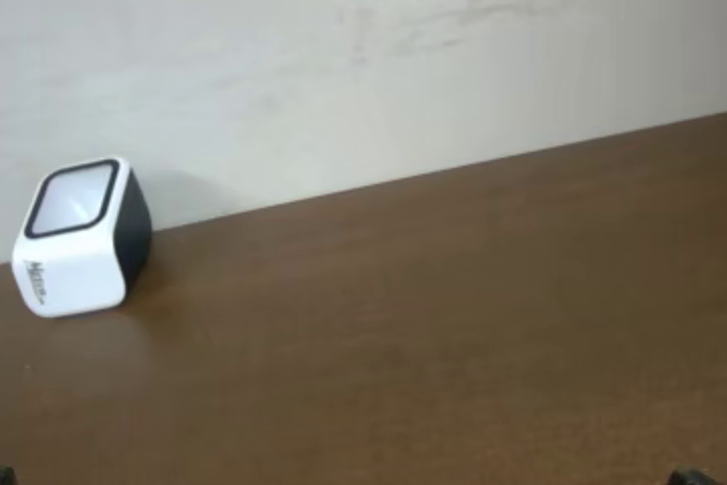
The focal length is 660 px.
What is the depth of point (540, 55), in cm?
56.5
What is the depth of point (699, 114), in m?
0.588
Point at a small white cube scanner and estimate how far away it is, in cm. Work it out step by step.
Pixel: (81, 251)
Edges: (15, 251), (149, 224)
Span in pixels = √((149 − 15)² + (251 − 224)²) = 137 px
Actual span ≈ 11.5 cm
Depth = focal length × actual span ÷ span in pixels = 660 × 11.5 ÷ 137 = 55.4 cm
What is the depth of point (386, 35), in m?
0.560
